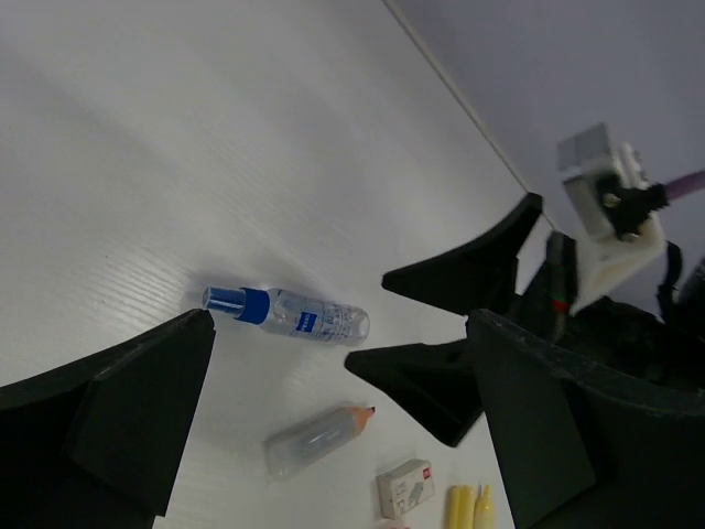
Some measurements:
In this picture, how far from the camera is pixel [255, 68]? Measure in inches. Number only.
13.6
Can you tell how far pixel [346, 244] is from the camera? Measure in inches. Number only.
14.9
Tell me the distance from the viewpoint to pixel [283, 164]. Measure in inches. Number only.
13.6
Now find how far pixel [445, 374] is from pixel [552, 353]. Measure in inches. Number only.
4.9
